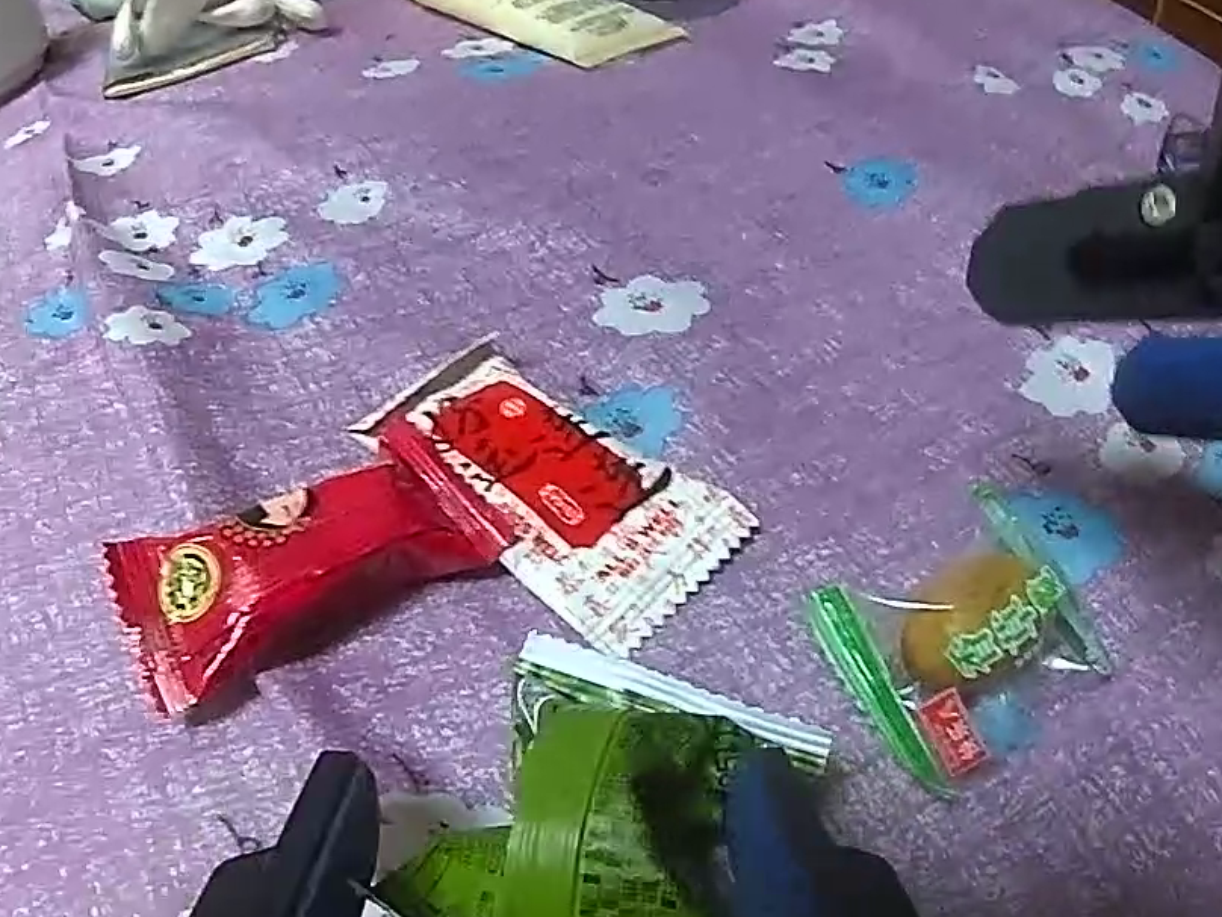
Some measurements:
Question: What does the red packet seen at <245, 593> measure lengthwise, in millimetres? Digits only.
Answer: 68

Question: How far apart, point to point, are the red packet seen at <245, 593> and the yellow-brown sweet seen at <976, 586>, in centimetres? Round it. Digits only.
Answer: 12

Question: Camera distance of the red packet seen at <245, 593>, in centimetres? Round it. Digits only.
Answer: 15

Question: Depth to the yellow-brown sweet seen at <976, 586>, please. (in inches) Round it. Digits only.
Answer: 5

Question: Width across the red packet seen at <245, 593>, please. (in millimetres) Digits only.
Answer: 26

